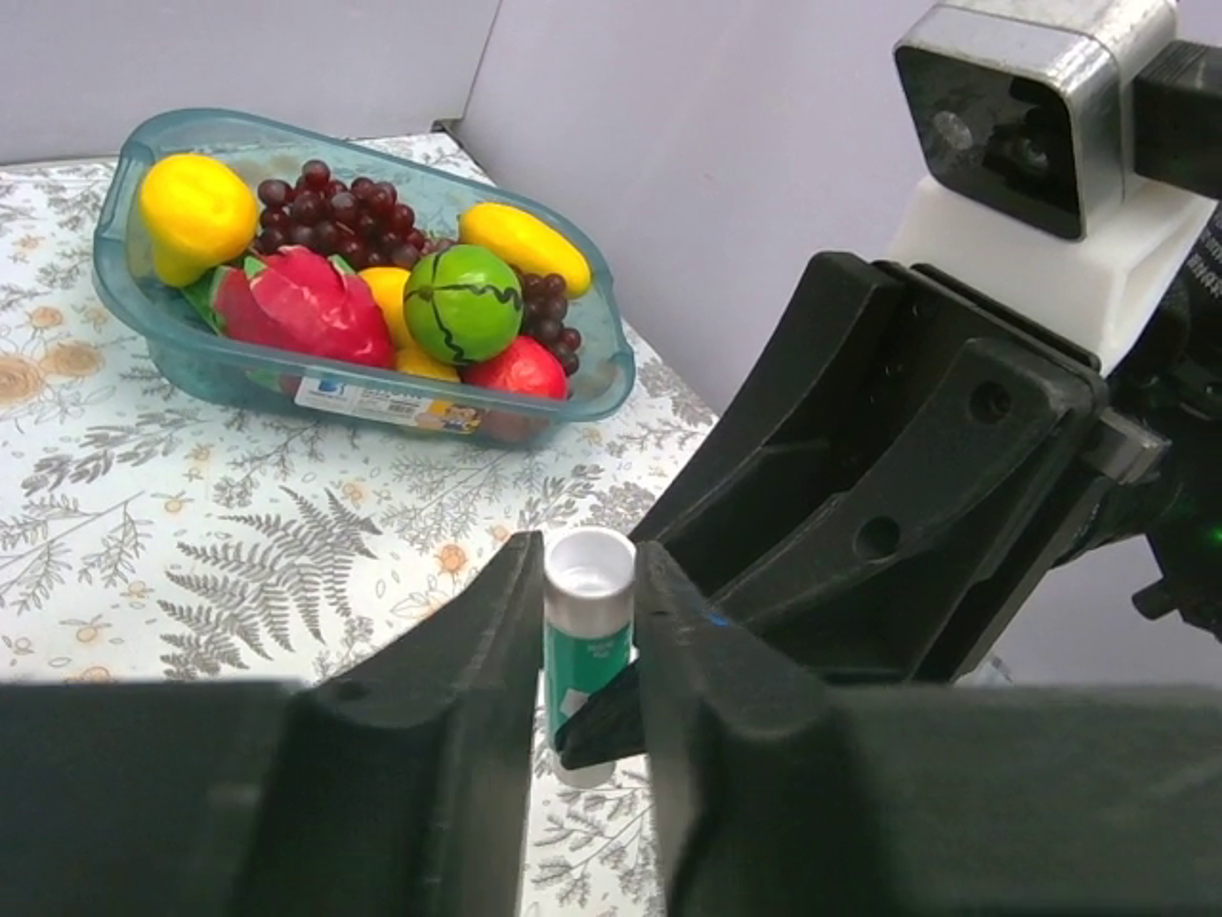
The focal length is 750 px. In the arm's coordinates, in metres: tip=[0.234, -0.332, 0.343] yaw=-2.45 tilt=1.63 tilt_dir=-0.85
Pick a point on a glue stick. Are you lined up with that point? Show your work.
Glue stick: at (587, 562)
Where the gripper would land, going straight down: (585, 560)
Gap right in the image ≈ 0.001 m
Gap up in the image ≈ 0.000 m
Image right, in the arm's axes = (cos(yaw), sin(yaw)) = (cos(-2.45), sin(-2.45)) = (-0.770, -0.638)
Image up, in the arm's axes = (-sin(yaw), cos(yaw)) = (0.638, -0.770)
Move = gap right × image right + gap up × image up = 0.001 × (-0.770, -0.638) + 0.000 × (0.638, -0.770) = (-0.001, -0.001) m
Target = tip + move = (0.234, -0.332) + (-0.001, -0.001) = (0.233, -0.333) m
Distance to move = √((-0.001)² + (-0.001)²) = 0.001 m
Lined up (within 0.02 m)? 0.001 < 0.02, so yes
